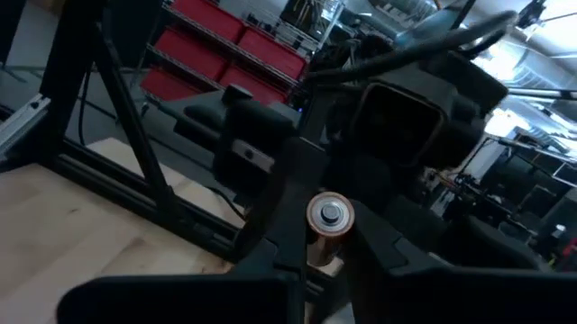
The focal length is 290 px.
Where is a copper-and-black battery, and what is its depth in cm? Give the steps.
Position in the image: (329, 210)
Edge pixels: (311, 229), (350, 229)
Size in pixels = 350 - 311 = 39 px
Actual size ≈ 1.1 cm
Distance = focal length * actual size / size in pixels = 290 * 1.1 / 39 = 8.2 cm
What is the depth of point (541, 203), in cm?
410.6
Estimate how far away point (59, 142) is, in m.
0.450
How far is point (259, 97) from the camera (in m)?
2.331
